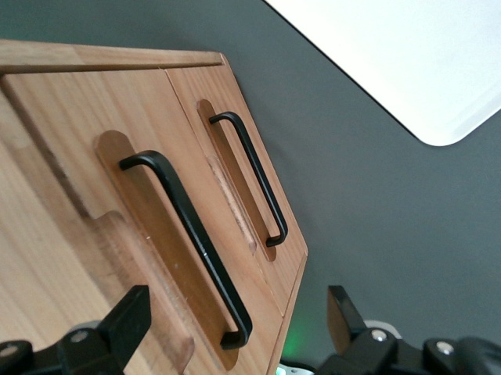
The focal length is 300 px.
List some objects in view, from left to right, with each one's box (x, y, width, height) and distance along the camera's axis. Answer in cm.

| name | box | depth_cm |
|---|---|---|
| wooden drawer cabinet | [0, 41, 307, 333] | 17.0 |
| white board | [266, 0, 235, 146] | 35.2 |

